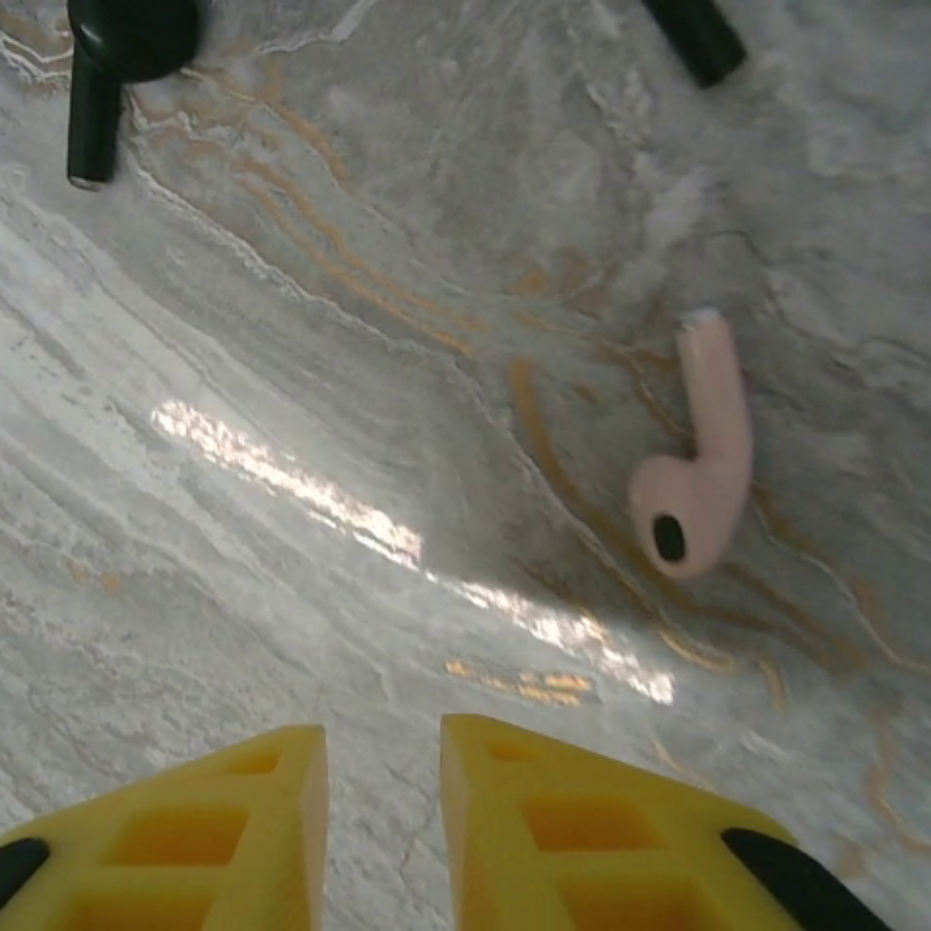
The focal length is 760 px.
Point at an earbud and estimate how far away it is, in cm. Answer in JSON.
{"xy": [685, 503], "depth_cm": 8.9}
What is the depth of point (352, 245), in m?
0.107
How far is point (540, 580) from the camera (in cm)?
11.2
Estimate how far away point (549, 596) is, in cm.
11.2
